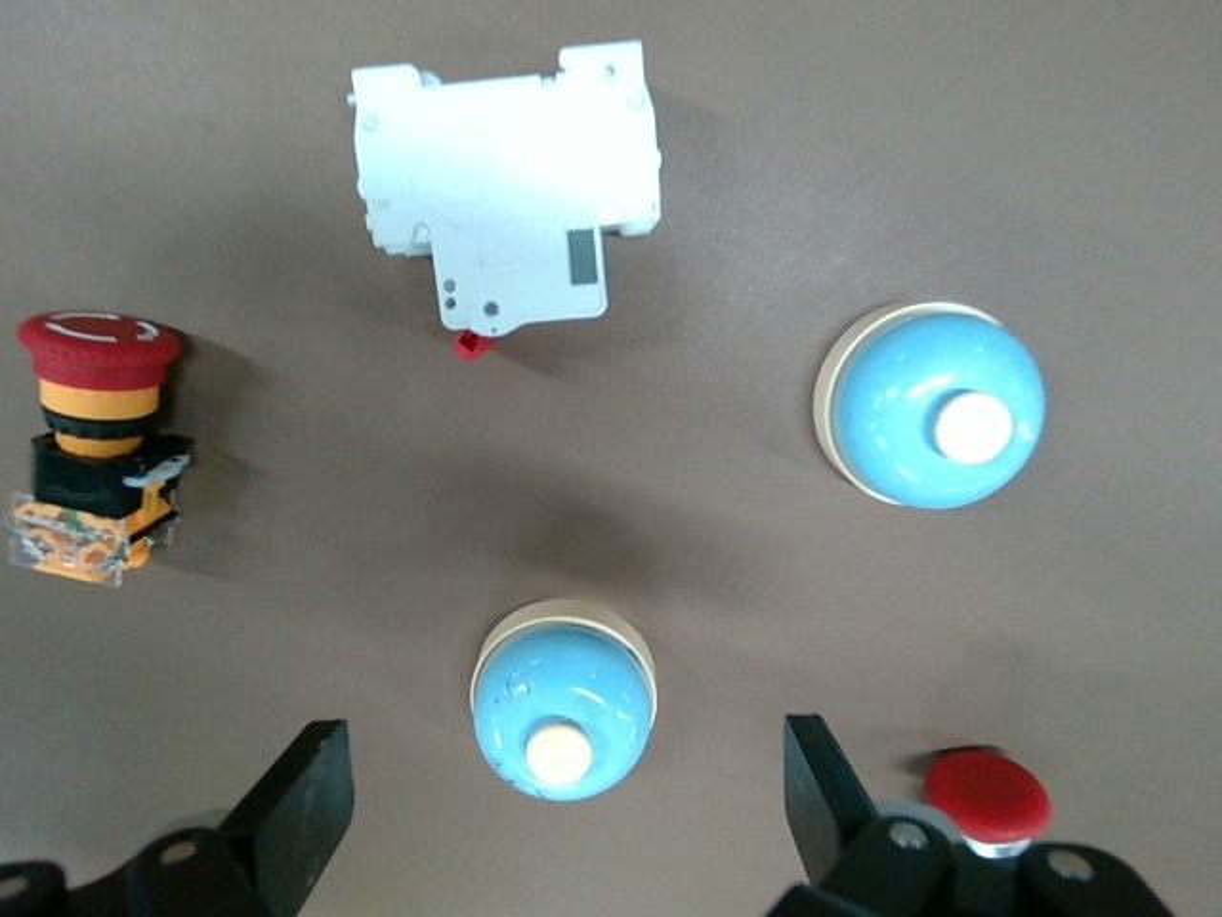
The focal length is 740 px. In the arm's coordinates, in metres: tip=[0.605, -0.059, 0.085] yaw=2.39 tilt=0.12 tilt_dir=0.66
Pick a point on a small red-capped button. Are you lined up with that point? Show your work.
Small red-capped button: at (100, 352)
Going straight down, the gripper lands at: (585, 574)
Offset right in the image ≈ -0.130 m
Offset up in the image ≈ 0.080 m
Image right, in the arm's axes = (cos(yaw), sin(yaw)) = (cos(2.39), sin(2.39)) = (-0.731, 0.683)
Image up, in the arm's axes = (-sin(yaw), cos(yaw)) = (-0.683, -0.731)
Move = offset right · image right + offset up · image up = -0.130 · (-0.731, 0.683) + 0.080 · (-0.683, -0.731) = (0.040, -0.147) m
Goal = tip + move = (0.605, -0.059) + (0.040, -0.147) = (0.645, -0.206) m
Distance to move = √(0.040² + (-0.147)²) = 0.152 m
Lined up (within 0.02 m)? 0.152 ≥ 0.02, so no
